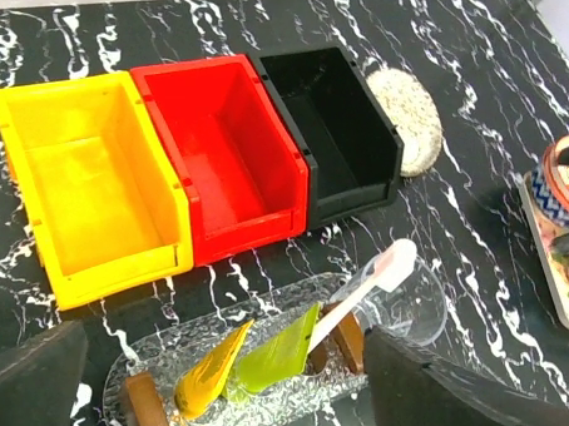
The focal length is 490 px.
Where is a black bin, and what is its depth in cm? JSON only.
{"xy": [346, 138], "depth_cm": 55.1}
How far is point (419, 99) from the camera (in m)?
0.63
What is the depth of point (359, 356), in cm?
38.7
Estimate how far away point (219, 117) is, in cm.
53.4
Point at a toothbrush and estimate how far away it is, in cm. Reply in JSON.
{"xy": [394, 267], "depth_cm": 29.9}
